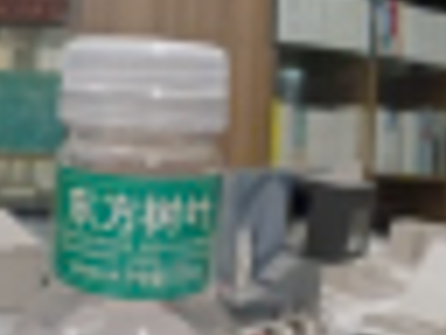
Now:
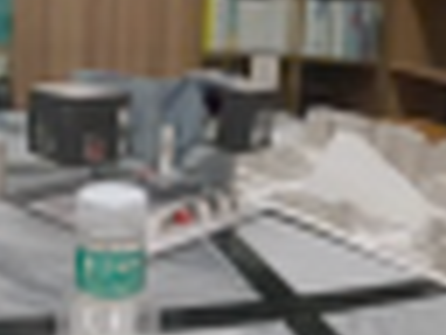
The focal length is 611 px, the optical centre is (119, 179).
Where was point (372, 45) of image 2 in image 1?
[443, 160]
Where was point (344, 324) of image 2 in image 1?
out of view
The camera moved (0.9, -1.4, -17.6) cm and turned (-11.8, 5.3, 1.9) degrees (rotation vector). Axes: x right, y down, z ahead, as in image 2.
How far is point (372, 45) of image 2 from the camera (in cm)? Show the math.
Same point in image 1: (443, 160)
Lens distortion: too large to triangulate
Estimated depth: about 272.5 cm
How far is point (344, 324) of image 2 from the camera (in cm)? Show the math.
Same point in image 1: out of view, so can't triangulate
Estimated depth: about 61.2 cm
